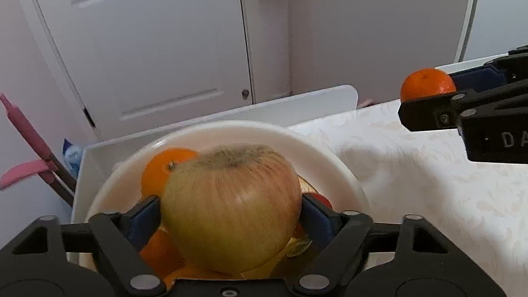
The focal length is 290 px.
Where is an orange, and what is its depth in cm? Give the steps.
Position in the image: (156, 174)
Opposite edges: (141, 193), (182, 148)
Apparent size = sqrt((182 - 141)**2 + (193 - 148)**2) = 61 px
Real size ~ 4.5 cm
Distance from the camera = focal length * real size / apparent size = 290 * 4.5 / 61 = 21.4 cm
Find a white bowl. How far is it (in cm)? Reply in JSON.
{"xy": [311, 160], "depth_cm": 22.3}
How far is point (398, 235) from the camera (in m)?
0.083
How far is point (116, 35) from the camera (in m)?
1.007
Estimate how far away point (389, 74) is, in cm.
60.0
